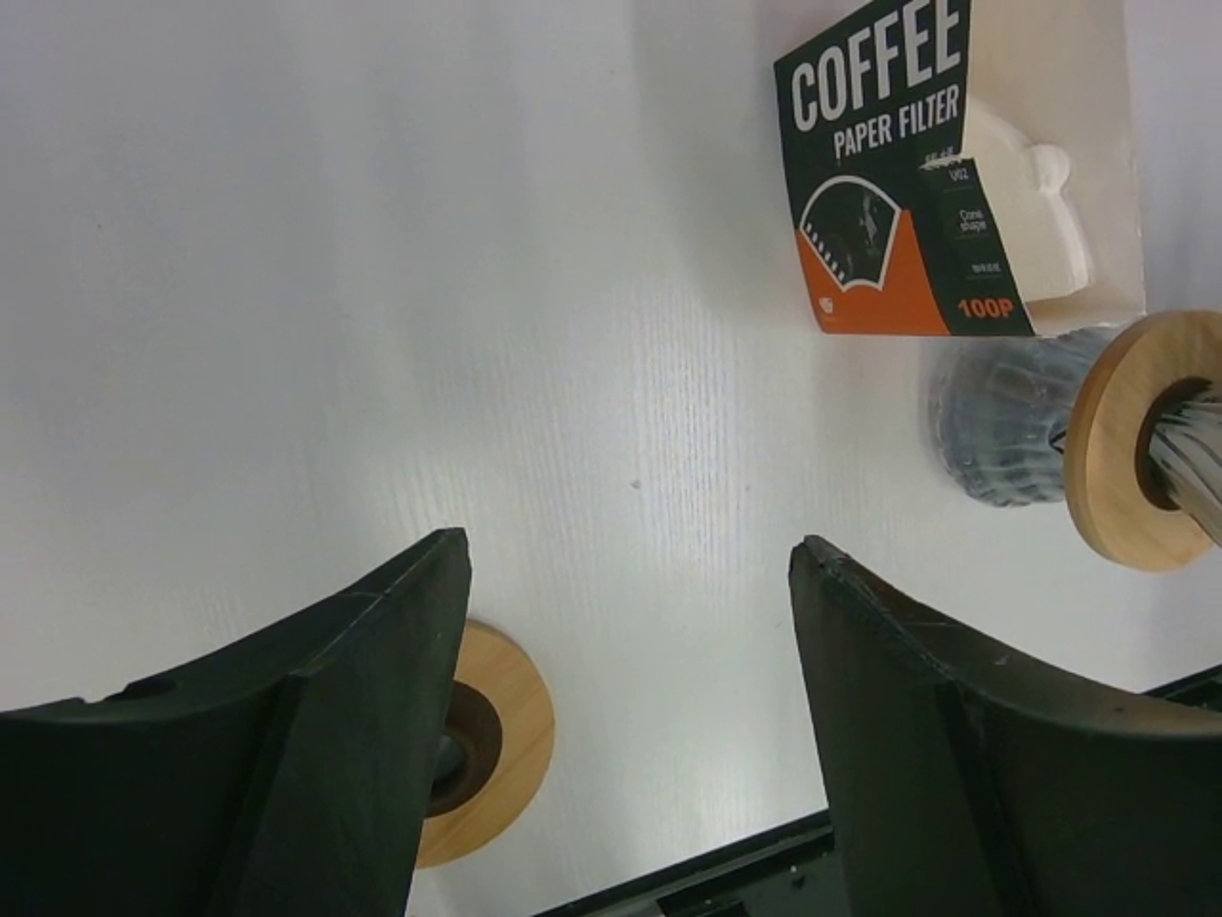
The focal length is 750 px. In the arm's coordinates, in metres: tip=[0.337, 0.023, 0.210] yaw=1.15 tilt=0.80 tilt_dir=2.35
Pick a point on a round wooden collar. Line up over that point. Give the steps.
Round wooden collar: pixel (1173, 348)
Going straight down, the gripper lands at: (478, 449)
Error right in the image ≈ 0.286 m
Error up in the image ≈ 0.041 m
Image right, in the arm's axes = (cos(yaw), sin(yaw)) = (cos(1.15), sin(1.15)) = (0.408, 0.913)
Image up, in the arm's axes = (-sin(yaw), cos(yaw)) = (-0.913, 0.408)
Move = error right * image right + error up * image up = 0.286 * (0.408, 0.913) + 0.041 * (-0.913, 0.408) = (0.079, 0.278) m
New position = tip + move = (0.337, 0.023) + (0.079, 0.278) = (0.416, 0.301) m
Distance to move = sqrt(0.079^2 + 0.278^2) = 0.289 m
Lined up already (within 0.02 m)? 0.289 >= 0.02, so no
